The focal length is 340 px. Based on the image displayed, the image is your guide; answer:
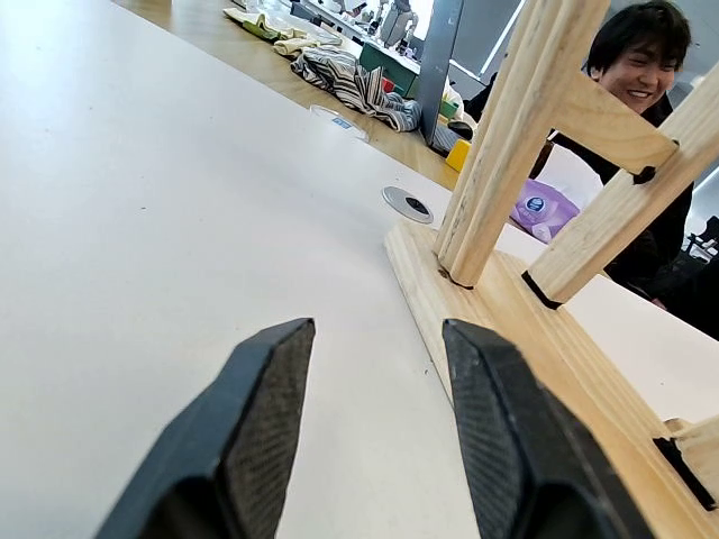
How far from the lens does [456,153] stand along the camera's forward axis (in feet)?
2.164

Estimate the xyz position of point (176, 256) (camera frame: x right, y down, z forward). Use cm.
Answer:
(-8.8, -1.8, 15.6)

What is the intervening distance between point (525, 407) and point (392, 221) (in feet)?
0.832

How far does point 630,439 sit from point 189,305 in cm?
23.2

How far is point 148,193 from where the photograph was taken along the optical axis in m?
0.176

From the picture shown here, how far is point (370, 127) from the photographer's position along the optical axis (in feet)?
1.979

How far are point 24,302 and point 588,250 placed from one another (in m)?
0.302

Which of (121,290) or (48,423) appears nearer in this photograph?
(48,423)

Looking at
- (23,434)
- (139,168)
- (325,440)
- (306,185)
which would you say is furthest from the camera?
(306,185)

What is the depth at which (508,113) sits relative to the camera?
0.171 m

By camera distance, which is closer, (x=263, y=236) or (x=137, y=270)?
(x=137, y=270)

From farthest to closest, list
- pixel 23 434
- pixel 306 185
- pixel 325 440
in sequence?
pixel 306 185 → pixel 325 440 → pixel 23 434

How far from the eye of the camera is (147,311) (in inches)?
5.11

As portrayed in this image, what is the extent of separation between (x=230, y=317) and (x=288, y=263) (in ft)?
0.177

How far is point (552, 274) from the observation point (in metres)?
0.265

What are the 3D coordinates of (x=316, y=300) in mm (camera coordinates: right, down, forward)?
(-29, 3, 180)

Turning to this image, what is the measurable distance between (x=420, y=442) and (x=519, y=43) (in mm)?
191

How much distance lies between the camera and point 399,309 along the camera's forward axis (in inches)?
8.28

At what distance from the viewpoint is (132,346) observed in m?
0.118

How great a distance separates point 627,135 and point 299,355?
0.226 metres

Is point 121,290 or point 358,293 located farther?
point 358,293

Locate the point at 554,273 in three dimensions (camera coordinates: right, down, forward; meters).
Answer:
(0.142, -0.017, 0.263)

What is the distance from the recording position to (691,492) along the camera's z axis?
17.7cm
